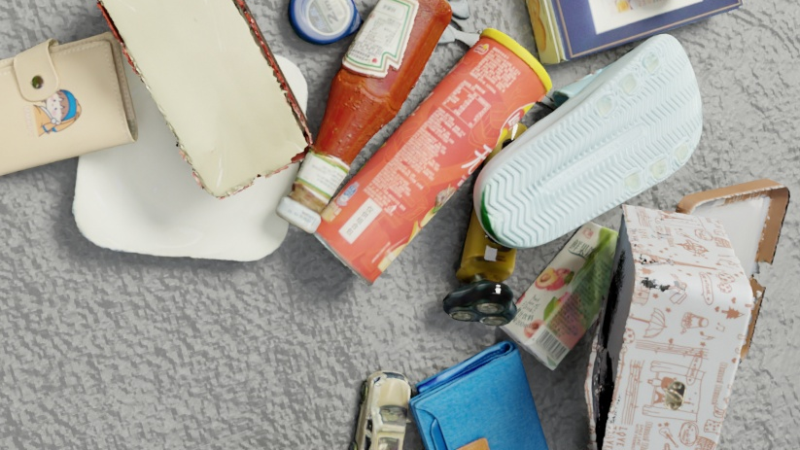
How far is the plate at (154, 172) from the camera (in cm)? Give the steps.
Edge pixels: (86, 154), (271, 253)
Actual span across the line of sight ≈ 15.9 cm
Span in the image = √((271 - 86)² + (253 - 154)²) = 210 px
Focal length ≈ 890 px
Depth = focal length × actual span / span in the image = 890 × 15.9 / 210 = 67.4 cm
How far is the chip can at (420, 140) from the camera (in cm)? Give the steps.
Edge pixels: (526, 49), (339, 259)
Actual span across the line of sight ≈ 22.1 cm
Span in the image = √((526 - 339)² + (259 - 49)²) = 281 px
Depth = focal length × actual span / span in the image = 890 × 22.1 / 281 = 70.0 cm
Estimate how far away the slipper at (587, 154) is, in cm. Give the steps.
Edge pixels: (480, 223), (697, 78)
Actual span across the line of sight ≈ 21.2 cm
Span in the image = √((697 - 480)² + (223 - 78)²) = 261 px
Depth = focal length × actual span / span in the image = 890 × 21.2 / 261 = 72.3 cm
